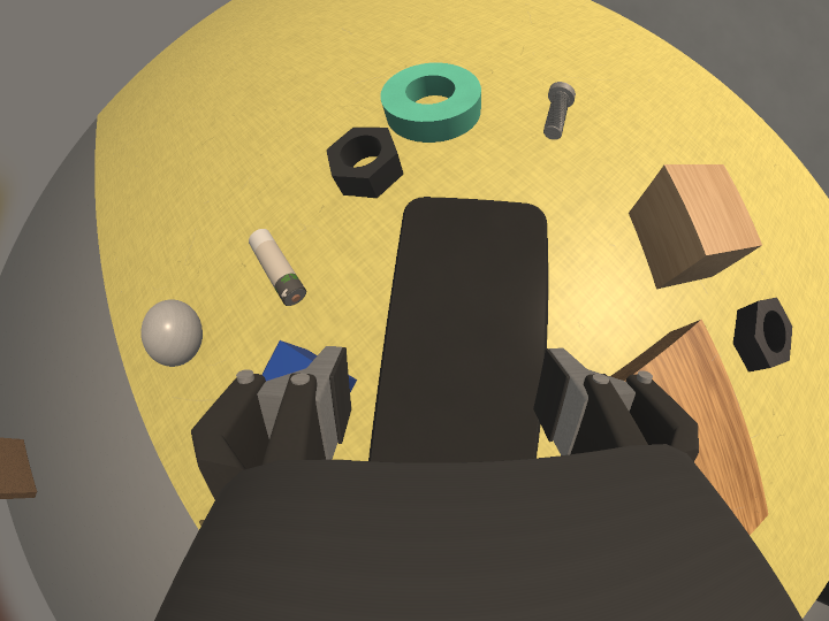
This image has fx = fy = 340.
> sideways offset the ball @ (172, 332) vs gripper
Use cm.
Should be 14.1 centimetres to the left.
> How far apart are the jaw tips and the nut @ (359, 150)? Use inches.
Estimated at 6.1 inches.
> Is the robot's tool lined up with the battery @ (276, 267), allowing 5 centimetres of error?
no
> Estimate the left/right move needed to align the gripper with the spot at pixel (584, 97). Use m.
Best guess: 0.112 metres to the right.
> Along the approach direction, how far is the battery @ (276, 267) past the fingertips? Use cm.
I'd say 7.7 centimetres.
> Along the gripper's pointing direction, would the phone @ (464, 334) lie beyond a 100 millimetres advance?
no
